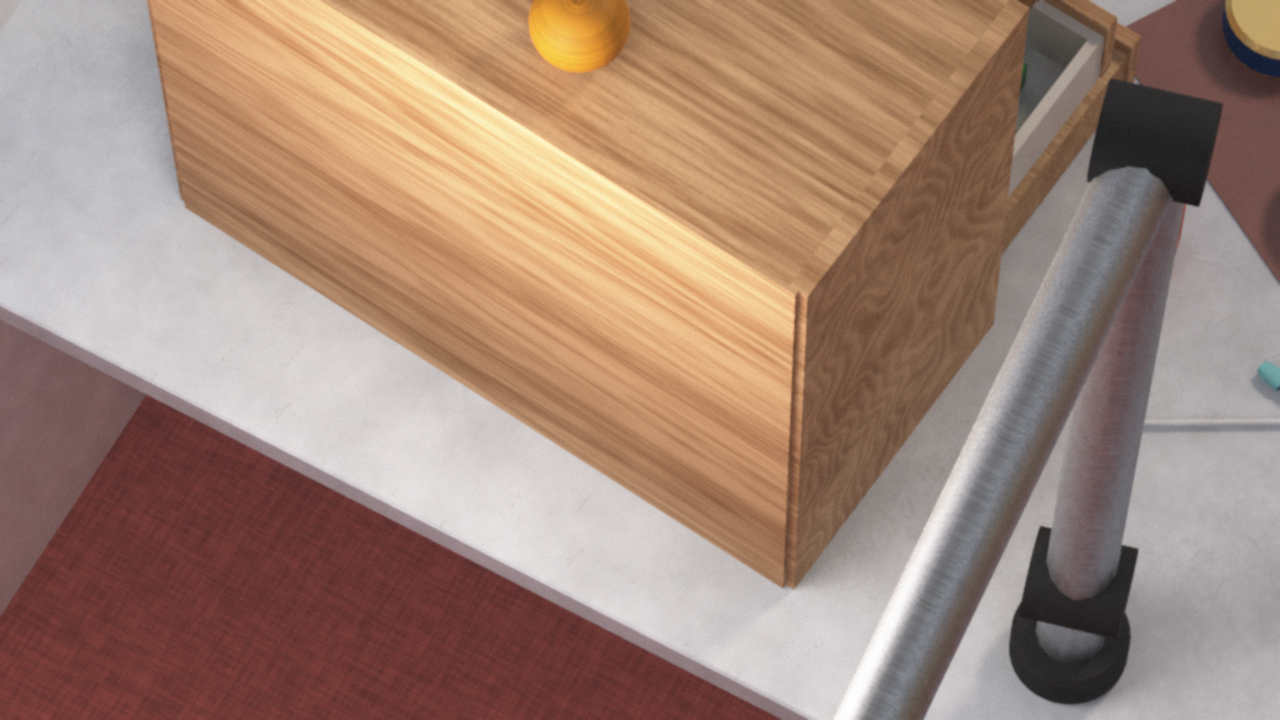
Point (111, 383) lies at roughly 15 feet from the camera.
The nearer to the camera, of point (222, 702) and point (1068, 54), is point (1068, 54).
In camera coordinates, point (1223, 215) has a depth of 13 feet.
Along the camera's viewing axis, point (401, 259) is 12 feet out.
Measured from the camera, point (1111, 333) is 11 feet away.
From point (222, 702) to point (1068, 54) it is 4 feet.
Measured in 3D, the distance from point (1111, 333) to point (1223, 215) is 2 feet.
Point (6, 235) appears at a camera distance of 13 feet.
